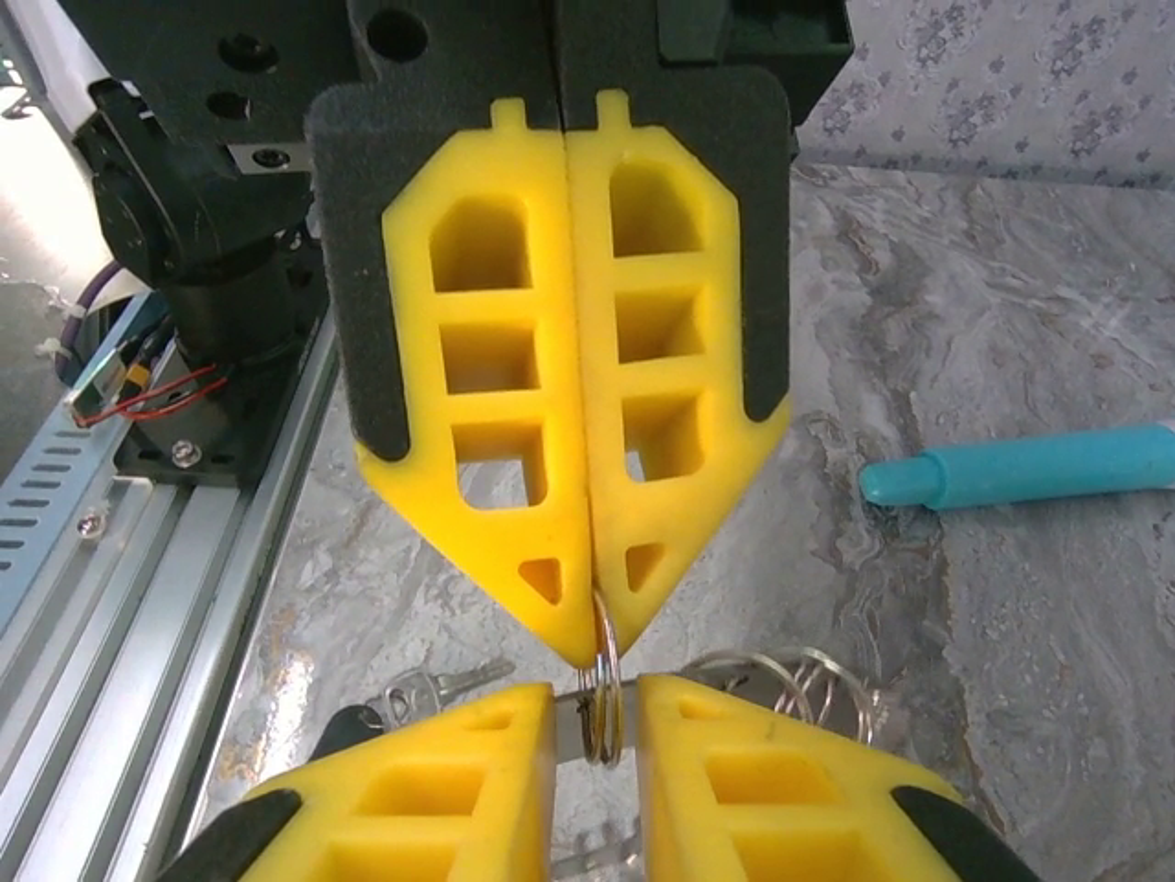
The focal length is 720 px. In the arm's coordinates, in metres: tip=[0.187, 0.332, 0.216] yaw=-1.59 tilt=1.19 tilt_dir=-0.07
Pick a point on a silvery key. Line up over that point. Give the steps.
Silvery key: pixel (432, 689)
Where the gripper would land: (598, 713)
Error right in the picture ≈ -0.045 m
Error up in the picture ≈ 0.086 m
Picture right, in the arm's axes = (cos(yaw), sin(yaw)) = (cos(-1.59), sin(-1.59)) = (-0.019, -1.000)
Picture up, in the arm's axes = (-sin(yaw), cos(yaw)) = (1.000, -0.019)
Move = error right * picture right + error up * picture up = -0.045 * (-0.019, -1.000) + 0.086 * (1.000, -0.019) = (0.087, 0.043) m
Goal = tip + move = (0.187, 0.332) + (0.087, 0.043) = (0.274, 0.375) m
Distance to move = sqrt(0.087^2 + 0.043^2) = 0.097 m
Lined up before the move (within 0.02 m)? 0.097 >= 0.02, so no
